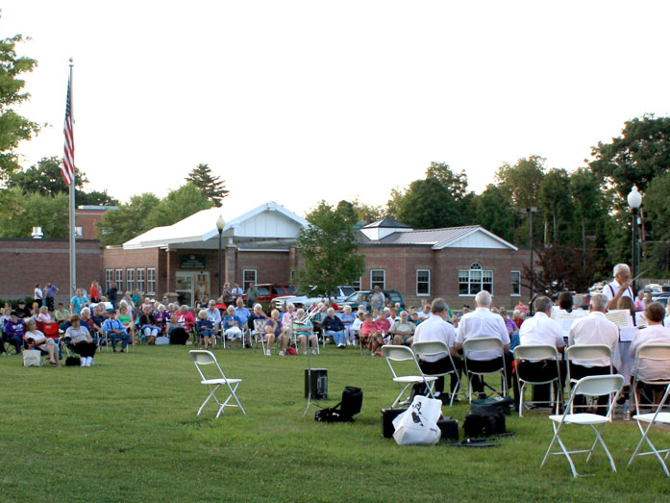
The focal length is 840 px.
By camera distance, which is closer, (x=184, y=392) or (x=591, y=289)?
(x=184, y=392)

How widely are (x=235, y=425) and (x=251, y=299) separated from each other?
24546 millimetres

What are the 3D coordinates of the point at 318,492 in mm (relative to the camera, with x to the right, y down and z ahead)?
(-125, 1834, 6362)

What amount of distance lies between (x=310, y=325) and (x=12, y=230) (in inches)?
2405

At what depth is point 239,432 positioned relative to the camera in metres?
8.86

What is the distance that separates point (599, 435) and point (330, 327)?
658 inches

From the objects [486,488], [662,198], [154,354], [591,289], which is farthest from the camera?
[662,198]

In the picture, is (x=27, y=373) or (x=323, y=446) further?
(x=27, y=373)

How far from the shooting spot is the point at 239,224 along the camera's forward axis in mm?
44239

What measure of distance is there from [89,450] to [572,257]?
31106 millimetres

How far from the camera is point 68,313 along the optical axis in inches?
866

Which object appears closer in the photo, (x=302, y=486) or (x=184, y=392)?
(x=302, y=486)

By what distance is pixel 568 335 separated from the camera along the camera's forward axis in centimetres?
1037

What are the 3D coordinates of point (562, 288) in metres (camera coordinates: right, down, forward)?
(9.61, 1.55, 35.90)

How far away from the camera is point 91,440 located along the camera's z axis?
27.2 ft

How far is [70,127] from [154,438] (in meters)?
20.1

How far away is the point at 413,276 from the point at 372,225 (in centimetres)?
1397

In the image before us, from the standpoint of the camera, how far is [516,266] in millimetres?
52599

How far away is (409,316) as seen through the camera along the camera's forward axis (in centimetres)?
2180

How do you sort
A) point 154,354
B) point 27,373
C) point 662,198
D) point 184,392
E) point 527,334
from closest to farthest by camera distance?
1. point 527,334
2. point 184,392
3. point 27,373
4. point 154,354
5. point 662,198

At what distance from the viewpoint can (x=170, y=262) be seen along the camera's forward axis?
48362 millimetres

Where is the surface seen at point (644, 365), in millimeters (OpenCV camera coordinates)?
(3347, 1239, 9242)

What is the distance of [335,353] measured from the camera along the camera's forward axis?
70.4 ft
